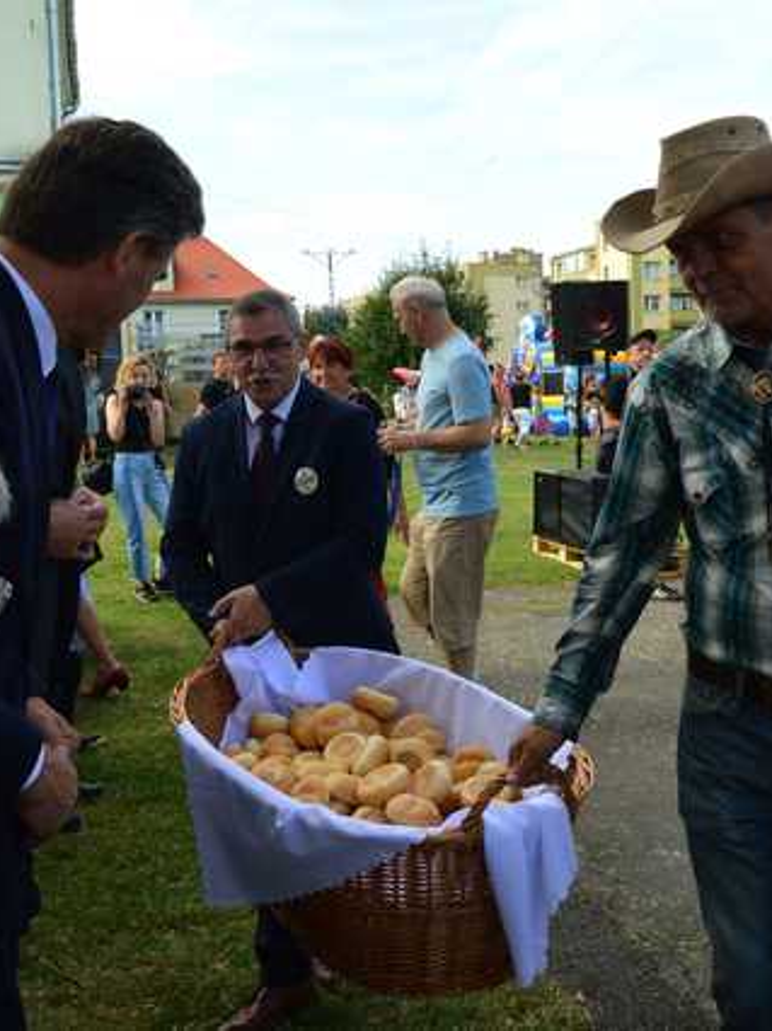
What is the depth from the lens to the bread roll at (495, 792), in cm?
239.6
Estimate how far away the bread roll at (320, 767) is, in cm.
252.1
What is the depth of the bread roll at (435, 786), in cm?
244.7
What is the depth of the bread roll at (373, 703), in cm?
292.6
